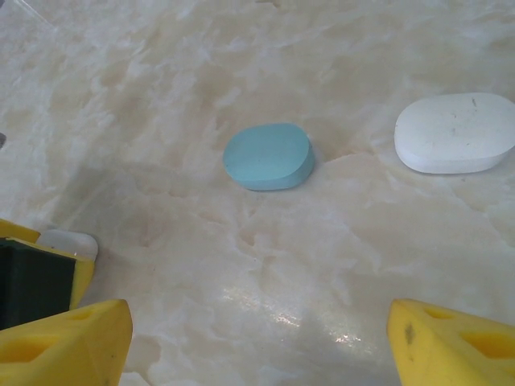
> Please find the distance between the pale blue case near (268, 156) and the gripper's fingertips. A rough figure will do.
Approximately 5 inches.
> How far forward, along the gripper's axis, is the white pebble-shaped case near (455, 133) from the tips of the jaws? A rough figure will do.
Approximately 4 inches.
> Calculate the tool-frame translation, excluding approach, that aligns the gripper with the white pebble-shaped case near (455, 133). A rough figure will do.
4 inches right; 1 inch up.
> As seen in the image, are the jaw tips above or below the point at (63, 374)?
The jaw tips appear above the point at (63, 374) in the image.
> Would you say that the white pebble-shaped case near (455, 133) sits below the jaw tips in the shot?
No.
